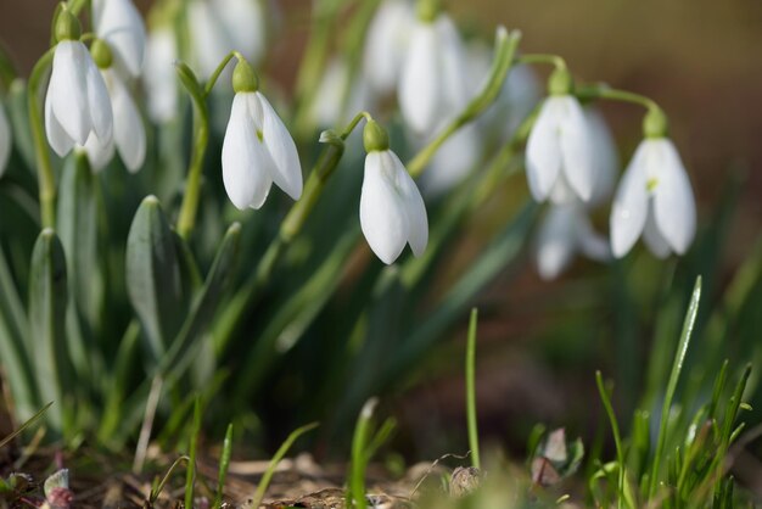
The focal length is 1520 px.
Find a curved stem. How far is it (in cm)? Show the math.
Location: (41, 143)
Edge pixels: (38, 60), (48, 227)
Size in pixels = sqrt((48 - 38)^2 + (227 - 60)^2) = 167 px
Physical size: about 3.4 cm
Distance = focal length * physical size / size in pixels = 1520 * 3.4 / 167 = 30.9 cm
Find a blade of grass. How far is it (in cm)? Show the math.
Location: (673, 381)
Edge pixels: (649, 498), (700, 277)
Size in pixels = sqrt((700 - 649)^2 + (498 - 277)^2) = 227 px
Physical size: about 4.2 cm
Distance = focal length * physical size / size in pixels = 1520 * 4.2 / 227 = 28.1 cm
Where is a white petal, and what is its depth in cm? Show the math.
Location: (629, 203)
Edge pixels: (618, 257), (643, 143)
Size in pixels = sqrt((643 - 618)^2 + (257 - 143)^2) = 117 px
Physical size: about 2.4 cm
Distance = focal length * physical size / size in pixels = 1520 * 2.4 / 117 = 31.2 cm
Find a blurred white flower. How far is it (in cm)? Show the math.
Location: (433, 76)
Edge pixels: (426, 134), (441, 14)
Size in pixels = sqrt((441 - 426)^2 + (134 - 14)^2) = 121 px
Physical size: about 2.7 cm
Distance = focal length * physical size / size in pixels = 1520 * 2.7 / 121 = 33.9 cm
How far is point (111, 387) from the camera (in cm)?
34.1
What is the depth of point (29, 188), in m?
0.333
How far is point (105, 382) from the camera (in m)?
0.344
